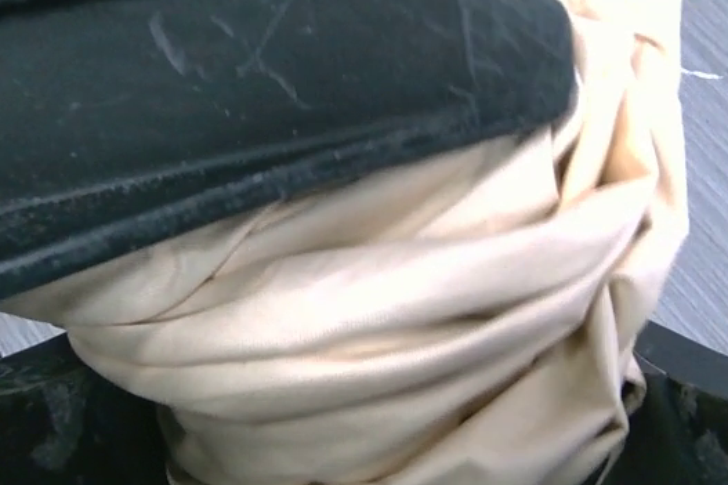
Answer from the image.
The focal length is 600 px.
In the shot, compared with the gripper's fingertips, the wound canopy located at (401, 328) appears lower.
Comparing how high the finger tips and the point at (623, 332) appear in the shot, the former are higher.
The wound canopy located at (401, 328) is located 8.7cm from the end effector's fingertips.
